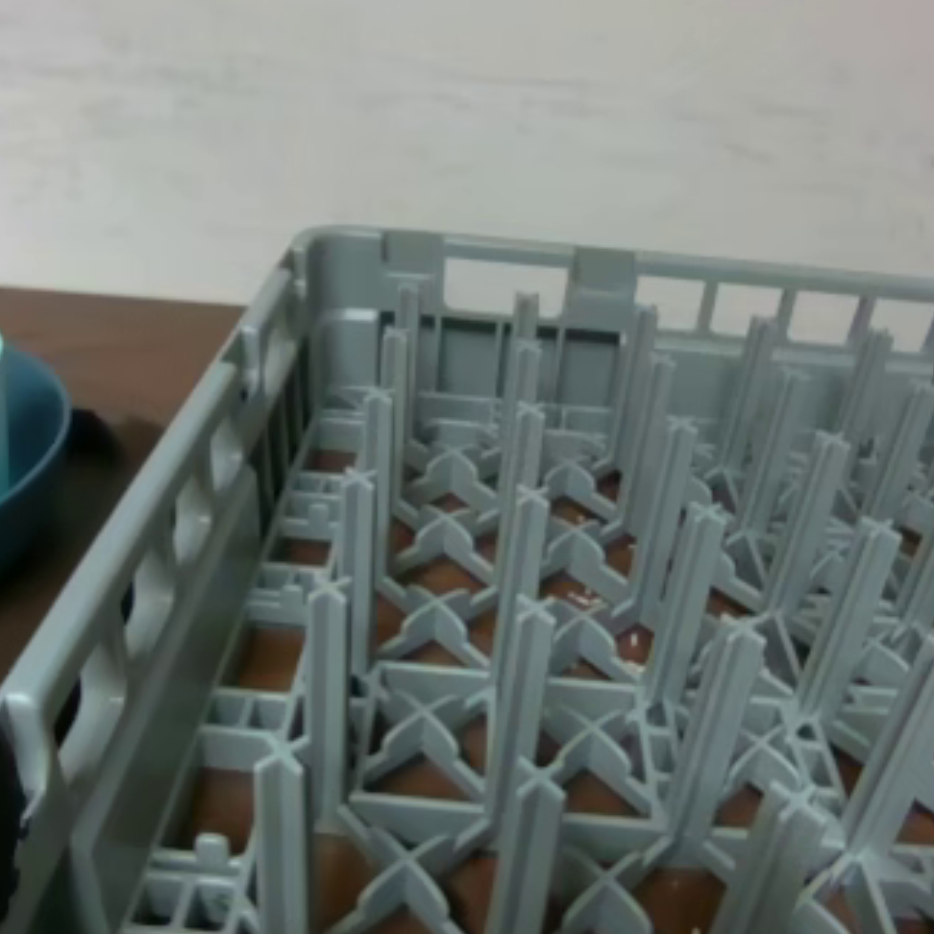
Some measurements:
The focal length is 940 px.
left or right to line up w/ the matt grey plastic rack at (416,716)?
left

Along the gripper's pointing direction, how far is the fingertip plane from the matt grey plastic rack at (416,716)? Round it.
6in

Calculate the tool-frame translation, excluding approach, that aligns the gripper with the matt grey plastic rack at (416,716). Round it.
left by 1in; down by 5in

